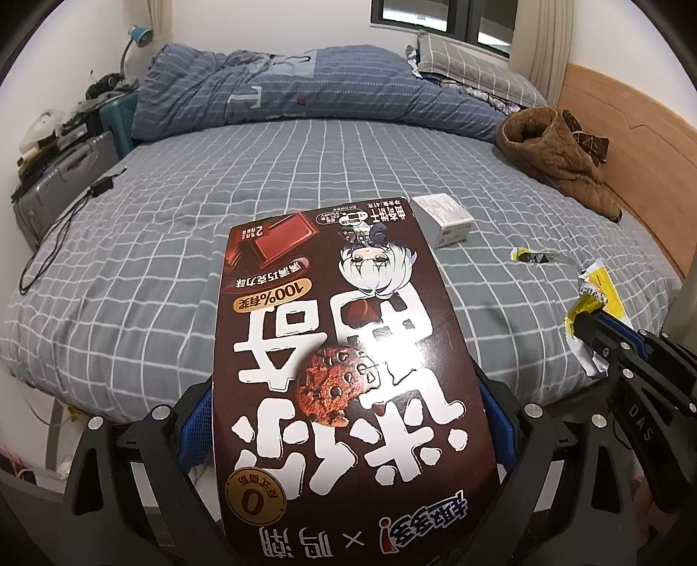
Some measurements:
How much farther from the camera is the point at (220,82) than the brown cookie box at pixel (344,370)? Depth difference is 23.5 inches.
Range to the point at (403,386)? Maybe 3.0 inches.
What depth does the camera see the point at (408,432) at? Depth: 2.6 inches.
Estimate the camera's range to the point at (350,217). Roughly 4.5 inches from the viewpoint.
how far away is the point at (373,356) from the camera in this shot Somewhere near 3.2 inches.
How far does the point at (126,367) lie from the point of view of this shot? 7.8 inches.
